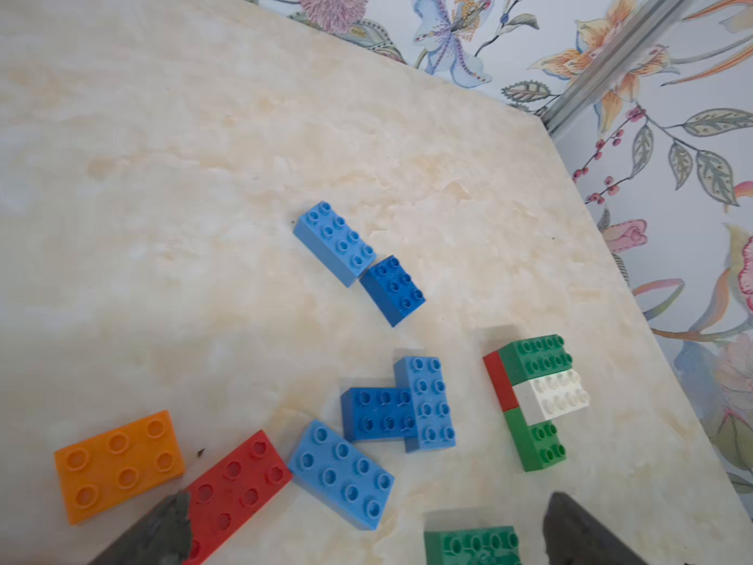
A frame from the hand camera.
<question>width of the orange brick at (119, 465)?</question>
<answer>Best guess: 3.1 centimetres.</answer>
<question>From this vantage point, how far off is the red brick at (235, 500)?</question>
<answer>It's about 18.4 centimetres away.</answer>
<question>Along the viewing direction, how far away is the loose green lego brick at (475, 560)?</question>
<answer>I'd say 22.6 centimetres.</answer>
